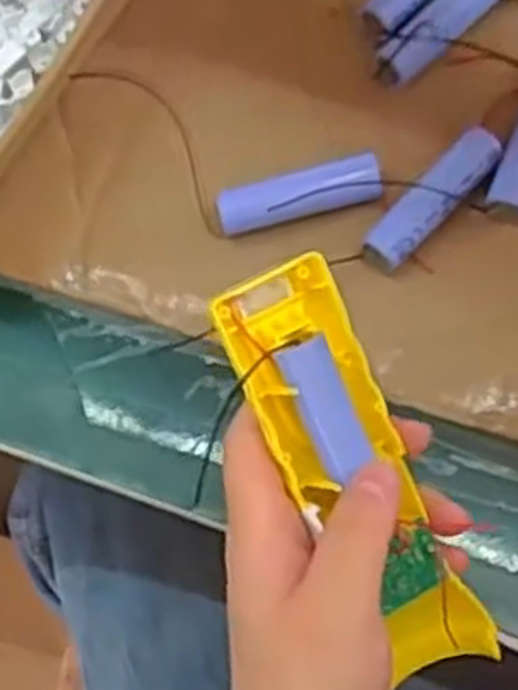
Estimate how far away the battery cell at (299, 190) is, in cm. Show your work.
Edges: (216, 217), (381, 173)
True size ≈ 6.9 cm
Size in pixels = √((381 − 216)² + (217 − 173)²) = 171 px
Focal length ≈ 1070 px
Distance from the camera = focal length × true size ÷ size in pixels = 1070 × 6.9 ÷ 171 = 43.2 cm
